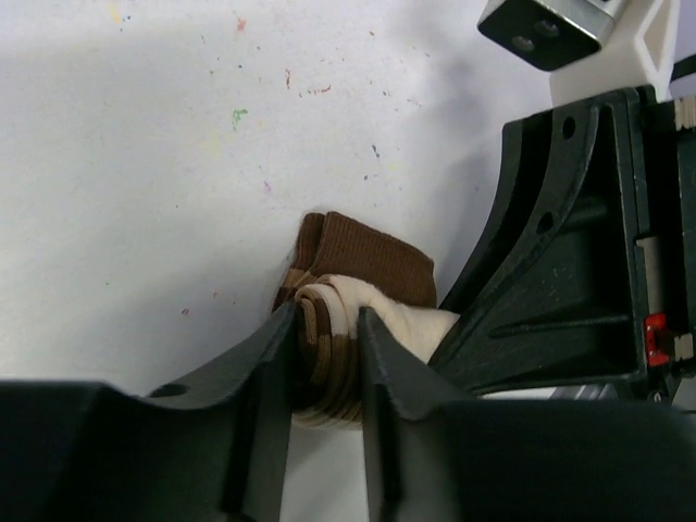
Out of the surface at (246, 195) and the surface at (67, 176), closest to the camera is the surface at (67, 176).
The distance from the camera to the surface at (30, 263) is 0.123 m.
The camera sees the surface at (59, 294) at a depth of 0.125 m.
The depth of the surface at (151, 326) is 0.139 m.
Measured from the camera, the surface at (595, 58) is 0.158 m away.
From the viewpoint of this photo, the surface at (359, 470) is 0.177 m away.
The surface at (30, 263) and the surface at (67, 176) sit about 0.029 m from each other.
